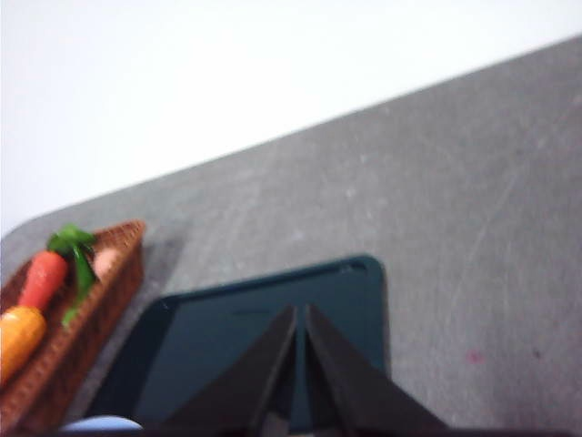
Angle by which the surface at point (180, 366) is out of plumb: 89°
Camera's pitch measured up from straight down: 61°
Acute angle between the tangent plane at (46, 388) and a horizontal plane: 58°
